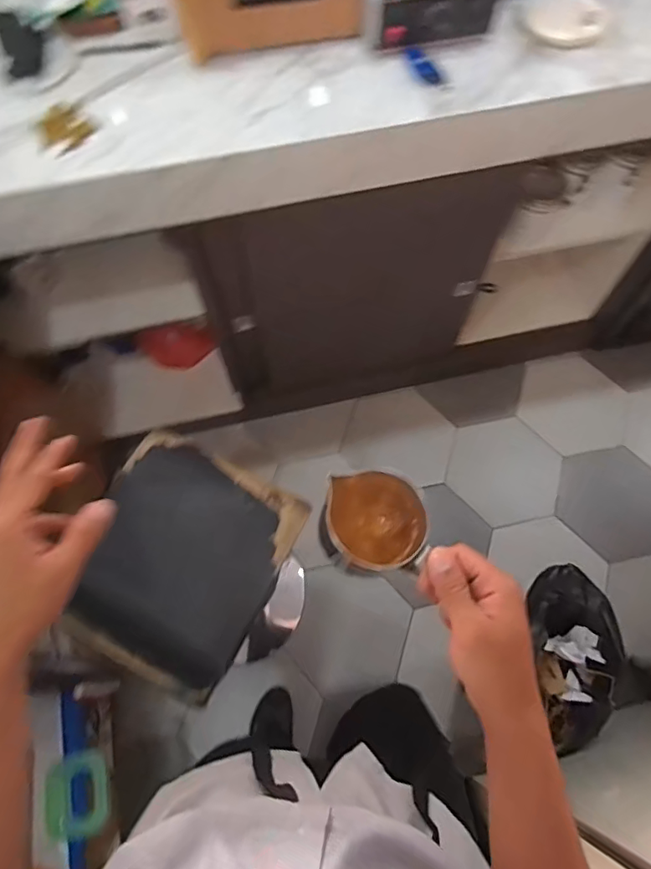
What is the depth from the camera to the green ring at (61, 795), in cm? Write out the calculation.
Edges: (77, 751), (77, 841)
Actual size parallel to the image plane ≈ 15.5 cm
Apparent size = 841 − 751 = 90 px
Focal length ≈ 540 px
Depth = focal length × actual size / apparent size = 540 × 15.5 / 90 = 93.0 cm
